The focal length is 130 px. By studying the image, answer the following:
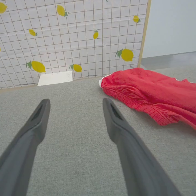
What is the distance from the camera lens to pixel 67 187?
0.176 meters

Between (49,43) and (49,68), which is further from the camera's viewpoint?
(49,68)

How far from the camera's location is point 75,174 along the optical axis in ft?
0.621

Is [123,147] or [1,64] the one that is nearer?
[123,147]

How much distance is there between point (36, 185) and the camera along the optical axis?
17.5 centimetres

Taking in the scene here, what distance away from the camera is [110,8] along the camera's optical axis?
27.55 inches

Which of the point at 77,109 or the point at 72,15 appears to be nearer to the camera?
the point at 77,109

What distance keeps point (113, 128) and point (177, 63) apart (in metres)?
1.366

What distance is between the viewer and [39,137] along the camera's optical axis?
7.6cm

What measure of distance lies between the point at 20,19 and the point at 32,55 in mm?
200

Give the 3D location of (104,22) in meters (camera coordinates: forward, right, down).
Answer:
(0.738, 0.035, -0.420)

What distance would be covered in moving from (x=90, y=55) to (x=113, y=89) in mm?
595

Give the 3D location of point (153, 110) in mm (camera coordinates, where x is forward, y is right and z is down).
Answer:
(247, 93, 20)

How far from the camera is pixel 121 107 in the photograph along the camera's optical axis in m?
0.290

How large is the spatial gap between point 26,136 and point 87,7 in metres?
0.779

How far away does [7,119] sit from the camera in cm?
26.7

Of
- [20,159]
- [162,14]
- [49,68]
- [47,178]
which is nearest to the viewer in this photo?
[20,159]

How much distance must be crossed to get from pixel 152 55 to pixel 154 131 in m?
1.048

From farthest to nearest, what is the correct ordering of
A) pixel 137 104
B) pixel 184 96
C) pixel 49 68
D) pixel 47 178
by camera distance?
pixel 49 68, pixel 137 104, pixel 184 96, pixel 47 178

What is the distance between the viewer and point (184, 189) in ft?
0.604

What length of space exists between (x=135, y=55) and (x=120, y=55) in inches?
4.22

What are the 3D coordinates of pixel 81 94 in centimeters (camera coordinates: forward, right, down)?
(33.1, -4.2, -0.9)

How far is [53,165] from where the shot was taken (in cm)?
19.6
